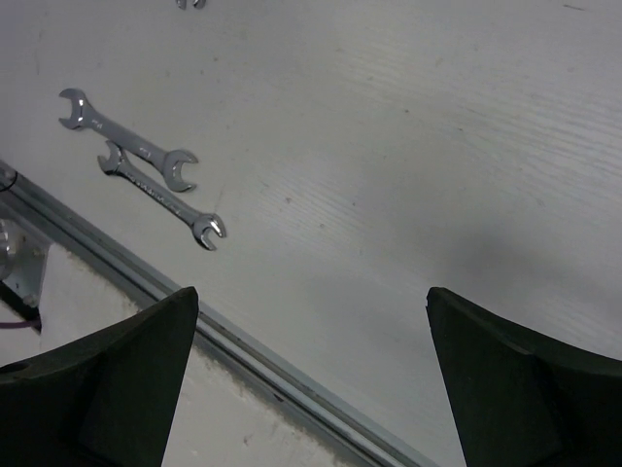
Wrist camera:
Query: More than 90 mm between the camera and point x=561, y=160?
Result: yep
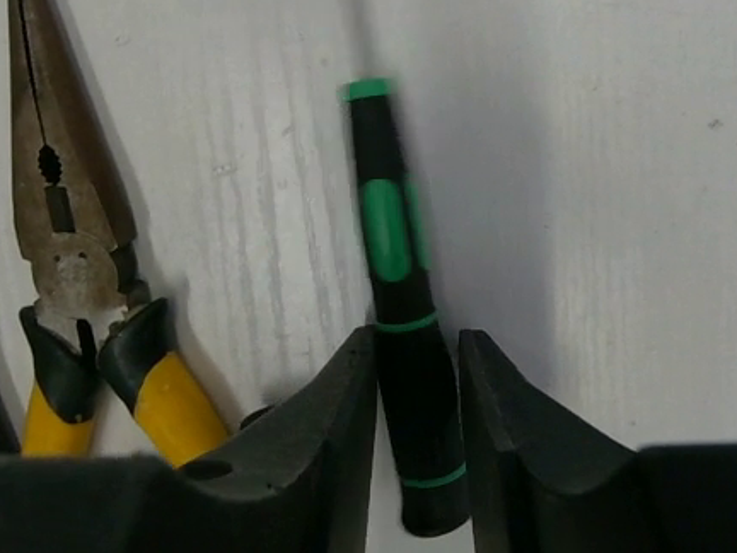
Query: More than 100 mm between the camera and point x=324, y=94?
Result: yep
